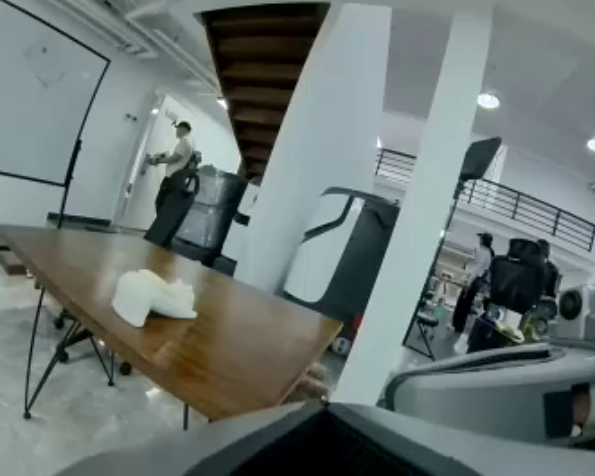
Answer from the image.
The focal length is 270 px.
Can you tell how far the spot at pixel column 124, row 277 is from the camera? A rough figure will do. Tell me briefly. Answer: I'd estimate 0.4 meters.
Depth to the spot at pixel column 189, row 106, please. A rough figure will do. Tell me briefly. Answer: It's 4.2 meters away.
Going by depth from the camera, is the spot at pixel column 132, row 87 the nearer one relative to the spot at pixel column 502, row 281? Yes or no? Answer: No.
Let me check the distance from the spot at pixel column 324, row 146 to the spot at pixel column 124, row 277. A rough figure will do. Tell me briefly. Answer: Straight line: 1.9 meters.
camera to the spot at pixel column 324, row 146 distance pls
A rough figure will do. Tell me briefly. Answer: I'd say 2.1 meters.
